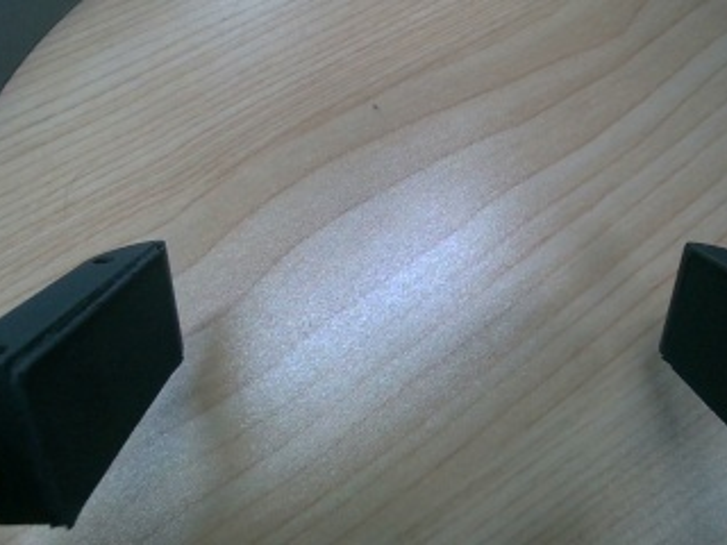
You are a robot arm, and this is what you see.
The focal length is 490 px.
Prompt: Compare the depth of point (64, 216) and point (485, 455). Which is farther? Tell me briefly.
Response: Point (64, 216) is the farther one.

Prompt: Report the point-to-point distance between point (303, 362) and point (594, 507). Tell me briefly.
Response: 2.5 inches or so.

Prompt: So is point (594, 507) further from the camera than 2.5 inches, would you say? (Y/N)
Response: Y

Prompt: What's the camera depth reading for point (287, 344)? Tell me briefly.
Response: Point (287, 344) sits about 4.2 inches away.

Prompt: What distance separates point (603, 237) from the camera? Tell me briefly.
Response: 4.4 inches, roughly.

Prompt: What's the range from the camera to point (491, 246)? Tell me briefly.
Response: 4.4 inches or so.

